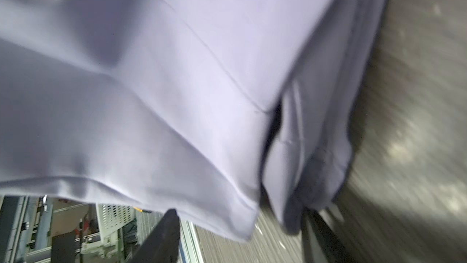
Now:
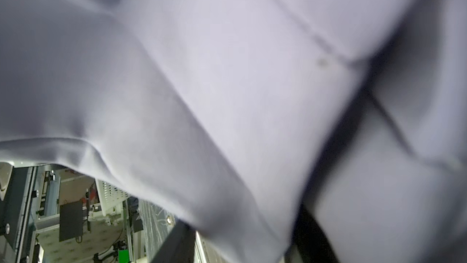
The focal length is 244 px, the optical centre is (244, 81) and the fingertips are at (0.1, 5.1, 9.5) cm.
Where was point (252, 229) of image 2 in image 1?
[235, 208]
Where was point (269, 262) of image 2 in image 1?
[249, 227]
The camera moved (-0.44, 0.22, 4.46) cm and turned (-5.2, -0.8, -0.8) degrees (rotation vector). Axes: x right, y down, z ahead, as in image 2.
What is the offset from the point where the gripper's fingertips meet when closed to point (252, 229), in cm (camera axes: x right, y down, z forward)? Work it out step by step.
In image 1: (235, 208)
Lens distortion: small
With the camera's turn undone = (235, 208) rotated by (5.2, 0.8, 0.8) degrees = (237, 181)
Disparity in y = 181 - 229 = -48 px
Pixels from centre = 181 - 81 = 100 px
Depth = (focal length * move down - pixels from centre * move ahead) / disparity = (244 * 0.22 - 100 * 4.46) / (-48) = (53.68 - 446) / (-48) = -392.32 / (-48) = 8.2 cm
Right of the camera: about 0.3 cm
Down from the camera: about 4.6 cm
Offset = (right, down, depth) - fingertips = (0.3, 4.6, 8.2) - (0.1, 5.1, 9.5) = (0.2, -0.5, -1.3) cm
If I closed now, would that point be between the fingertips? yes
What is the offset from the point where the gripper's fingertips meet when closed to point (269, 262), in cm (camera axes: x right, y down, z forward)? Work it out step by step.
In image 1: (249, 227)
Lens distortion: small
With the camera's turn undone = (249, 227) rotated by (5.2, 0.8, 0.8) degrees = (250, 199)
Disparity in y = 199 - 262 = -63 px
Pixels from centre = 199 - 81 = 118 px
Depth = (focal length * move down - pixels from centre * move ahead) / disparity = (244 * 0.22 - 118 * 4.46) / (-63) = (53.68 - 526.28) / (-63) = -472.6 / (-63) = 7.5 cm
Right of the camera: about 0.8 cm
Down from the camera: about 5.2 cm
Offset = (right, down, depth) - fingertips = (0.8, 5.2, 7.5) - (0.1, 5.1, 9.5) = (0.7, 0.1, -2.0) cm
If I closed now, would that point be between the fingertips? yes
